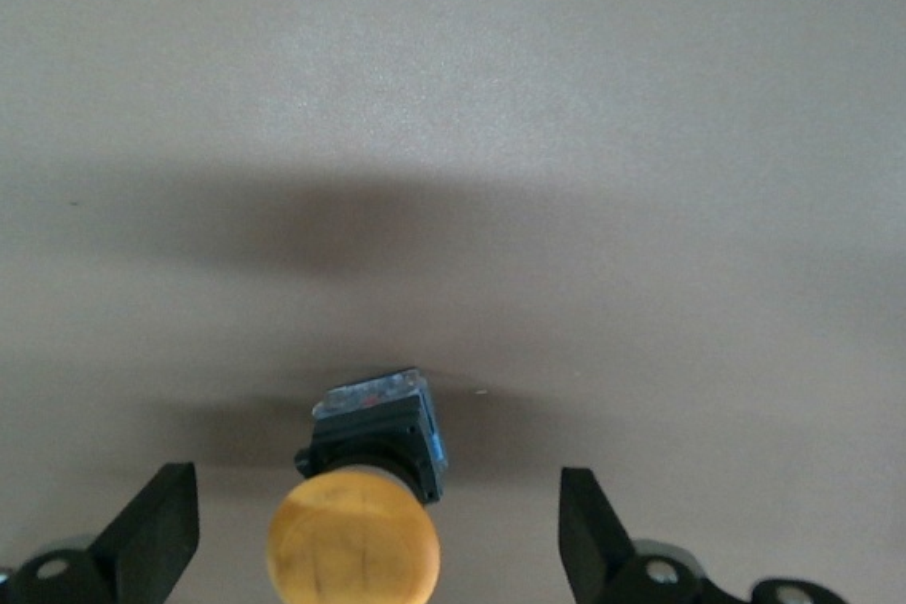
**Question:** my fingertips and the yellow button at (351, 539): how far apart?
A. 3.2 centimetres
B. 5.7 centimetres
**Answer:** A

